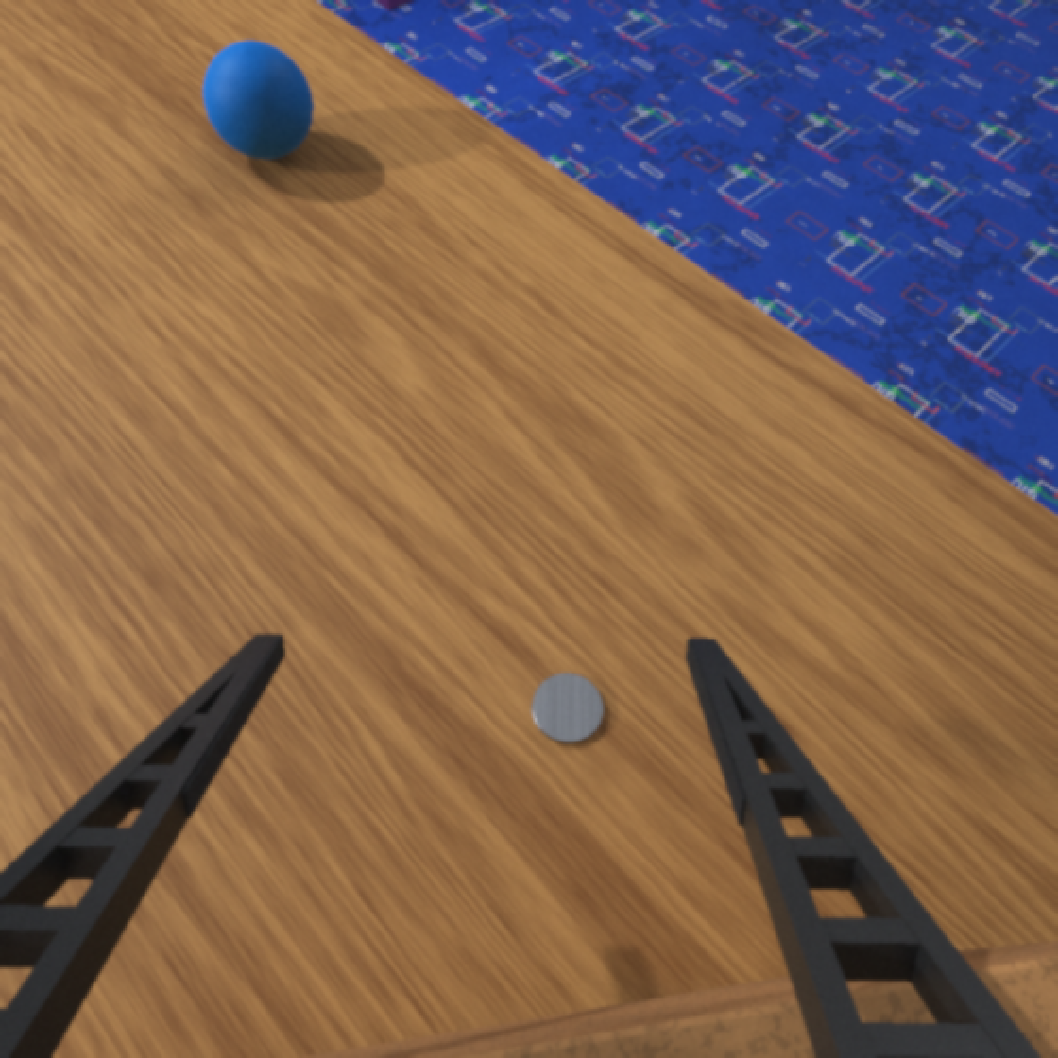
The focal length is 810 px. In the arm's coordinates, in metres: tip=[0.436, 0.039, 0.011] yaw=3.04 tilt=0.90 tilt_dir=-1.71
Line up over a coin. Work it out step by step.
Coin: at (567, 709)
Where the gripper would land, going straight down: (486, 750)
Error right in the image ≈ 0.021 m
Error up in the image ≈ 0.011 m
Image right, in the arm's axes = (cos(yaw), sin(yaw)) = (cos(3.04), sin(3.04)) = (-0.995, 0.101)
Image up, in the arm's axes = (-sin(yaw), cos(yaw)) = (-0.101, -0.995)
Move = error right × image right + error up × image up = 0.021 × (-0.995, 0.101) + 0.011 × (-0.101, -0.995) = (-0.022, -0.009) m
Target = tip + move = (0.436, 0.039) + (-0.022, -0.009) = (0.414, 0.030) m
Length of the move = √((-0.022)² + (-0.009)²) = 0.024 m
Lined up to begin with (within 0.02 m)? 0.024 ≥ 0.02, so no
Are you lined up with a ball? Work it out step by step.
Ball: at (257, 101)
Where the gripper would land, going straight down: (486, 750)
Error right in the image ≈ -0.091 m
Error up in the image ≈ 0.223 m
Image right, in the arm's axes = (cos(yaw), sin(yaw)) = (cos(3.04), sin(3.04)) = (-0.995, 0.101)
Image up, in the arm's axes = (-sin(yaw), cos(yaw)) = (-0.101, -0.995)
Move = error right × image right + error up × image up = -0.091 × (-0.995, 0.101) + 0.223 × (-0.101, -0.995) = (0.068, -0.231) m
Target = tip + move = (0.436, 0.039) + (0.068, -0.231) = (0.504, -0.192) m
Length of the move = √(0.068² + (-0.231)²) = 0.241 m
Lined up (within 0.02 m)? 0.241 ≥ 0.02, so no
